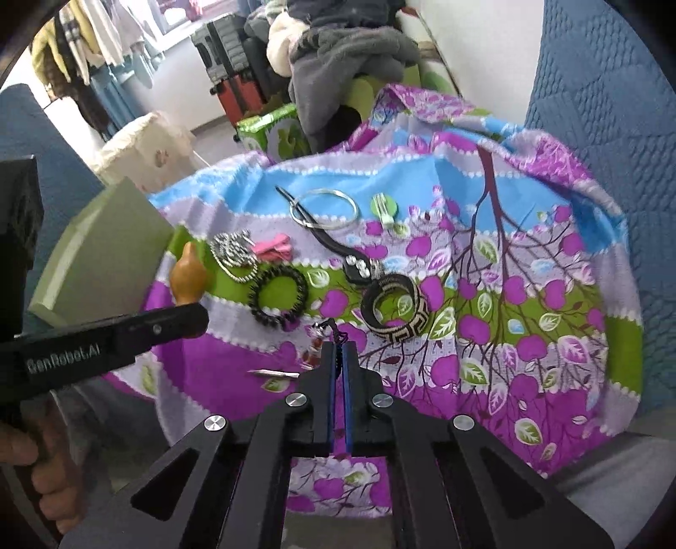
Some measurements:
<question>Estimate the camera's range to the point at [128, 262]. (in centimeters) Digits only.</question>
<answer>22.1</answer>
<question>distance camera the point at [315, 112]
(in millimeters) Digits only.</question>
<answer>510</answer>
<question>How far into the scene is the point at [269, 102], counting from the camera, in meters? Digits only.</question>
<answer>0.647</answer>
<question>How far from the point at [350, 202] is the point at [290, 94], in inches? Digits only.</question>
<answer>28.0</answer>
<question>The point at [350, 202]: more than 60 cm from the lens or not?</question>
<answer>No</answer>
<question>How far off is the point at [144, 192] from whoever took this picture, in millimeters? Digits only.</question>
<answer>507</answer>
